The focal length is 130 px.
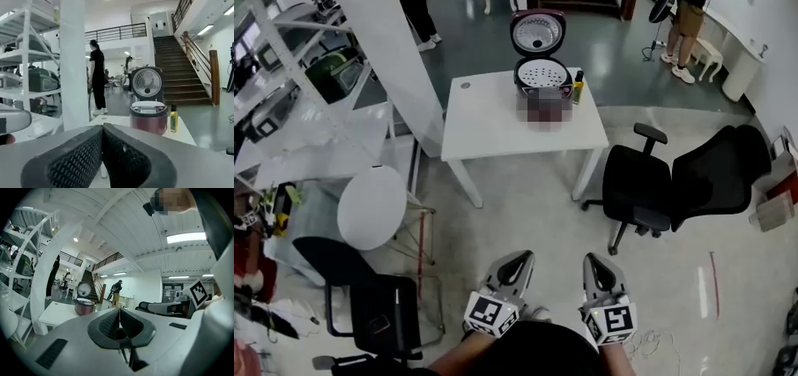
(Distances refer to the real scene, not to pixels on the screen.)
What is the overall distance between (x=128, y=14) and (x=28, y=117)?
708.9 centimetres

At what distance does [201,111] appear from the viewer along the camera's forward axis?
2606 mm

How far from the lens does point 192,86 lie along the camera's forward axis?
133.51 inches

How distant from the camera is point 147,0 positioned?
17.166 feet

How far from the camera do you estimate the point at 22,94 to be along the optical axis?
104.1cm

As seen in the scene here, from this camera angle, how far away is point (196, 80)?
11.447 feet

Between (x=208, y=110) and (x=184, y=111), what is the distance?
0.55m

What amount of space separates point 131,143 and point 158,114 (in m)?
0.70

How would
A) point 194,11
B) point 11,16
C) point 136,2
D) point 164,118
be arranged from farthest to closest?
point 136,2
point 194,11
point 11,16
point 164,118

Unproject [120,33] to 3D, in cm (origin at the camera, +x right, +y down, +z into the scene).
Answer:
(20.9, -317.1, 628.8)

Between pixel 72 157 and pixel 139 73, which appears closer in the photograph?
pixel 72 157

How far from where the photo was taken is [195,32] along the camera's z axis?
428.9 centimetres

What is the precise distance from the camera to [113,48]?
6519 mm

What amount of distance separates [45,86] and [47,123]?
527 millimetres

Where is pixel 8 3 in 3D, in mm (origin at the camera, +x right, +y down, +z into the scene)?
(-2182, -1684, 1586)

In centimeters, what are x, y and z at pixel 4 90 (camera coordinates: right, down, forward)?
(-132.4, 2.9, 121.1)

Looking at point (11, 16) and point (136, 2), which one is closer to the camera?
point (11, 16)

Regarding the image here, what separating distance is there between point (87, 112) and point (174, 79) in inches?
118.71

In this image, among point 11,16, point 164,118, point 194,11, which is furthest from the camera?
point 194,11

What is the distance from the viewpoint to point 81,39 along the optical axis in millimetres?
1415

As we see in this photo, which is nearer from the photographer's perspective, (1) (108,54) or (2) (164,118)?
(2) (164,118)

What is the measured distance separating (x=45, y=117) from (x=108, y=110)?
1.83 metres

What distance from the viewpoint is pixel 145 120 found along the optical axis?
76.5 cm
